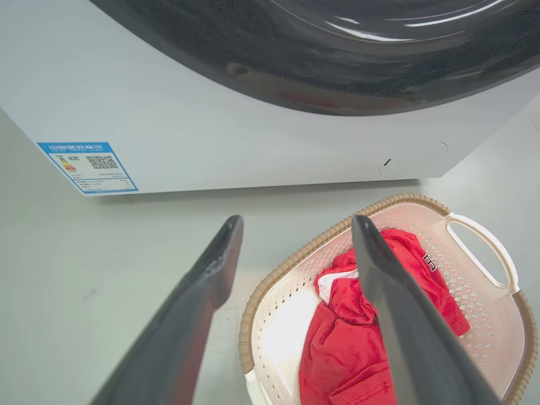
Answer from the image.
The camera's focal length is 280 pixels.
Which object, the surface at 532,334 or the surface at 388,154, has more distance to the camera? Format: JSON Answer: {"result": "surface at 388,154"}
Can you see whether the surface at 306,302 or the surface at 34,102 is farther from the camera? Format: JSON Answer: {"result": "surface at 306,302"}
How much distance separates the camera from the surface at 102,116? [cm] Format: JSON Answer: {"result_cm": 28.8}
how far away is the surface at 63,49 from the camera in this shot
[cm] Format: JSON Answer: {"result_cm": 22.6}
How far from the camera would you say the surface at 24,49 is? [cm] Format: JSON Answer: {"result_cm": 22.2}
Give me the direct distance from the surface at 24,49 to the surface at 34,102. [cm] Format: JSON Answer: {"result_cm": 5.8}
